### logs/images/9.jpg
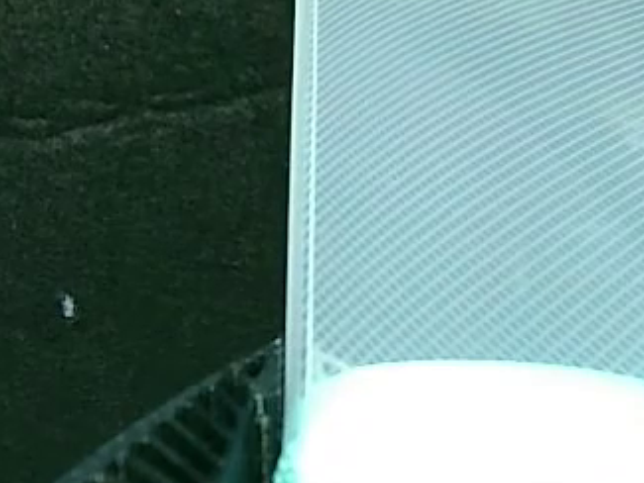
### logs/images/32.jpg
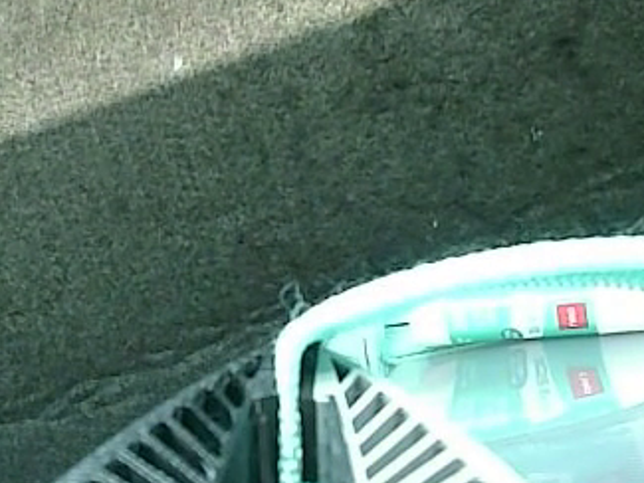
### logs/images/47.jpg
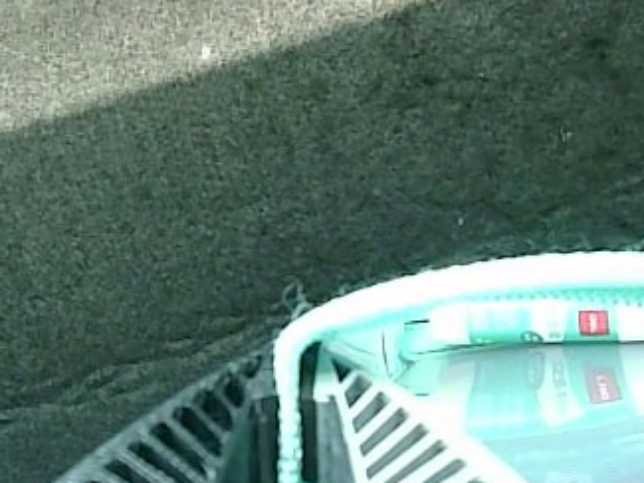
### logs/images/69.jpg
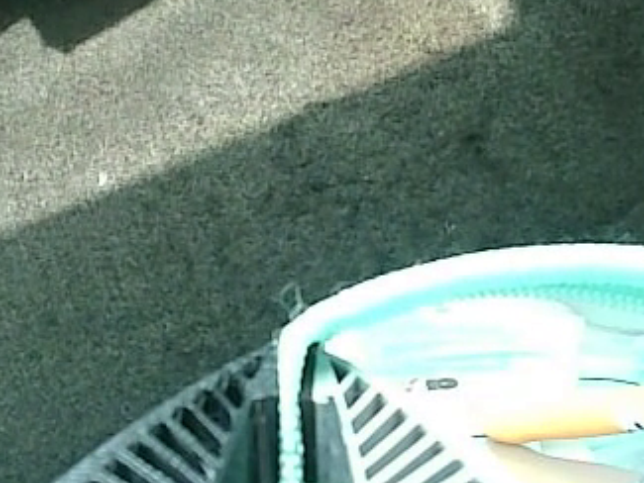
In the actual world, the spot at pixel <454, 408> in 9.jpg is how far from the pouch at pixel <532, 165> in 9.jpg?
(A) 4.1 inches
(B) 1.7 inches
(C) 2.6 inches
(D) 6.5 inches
(A)

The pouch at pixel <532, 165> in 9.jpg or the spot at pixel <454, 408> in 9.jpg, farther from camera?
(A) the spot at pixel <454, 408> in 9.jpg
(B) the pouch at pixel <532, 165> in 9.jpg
(B)

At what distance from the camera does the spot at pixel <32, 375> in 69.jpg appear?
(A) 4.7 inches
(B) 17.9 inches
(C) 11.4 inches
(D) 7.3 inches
(C)

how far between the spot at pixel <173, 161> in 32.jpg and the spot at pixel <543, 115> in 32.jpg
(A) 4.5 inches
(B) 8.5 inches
(A)

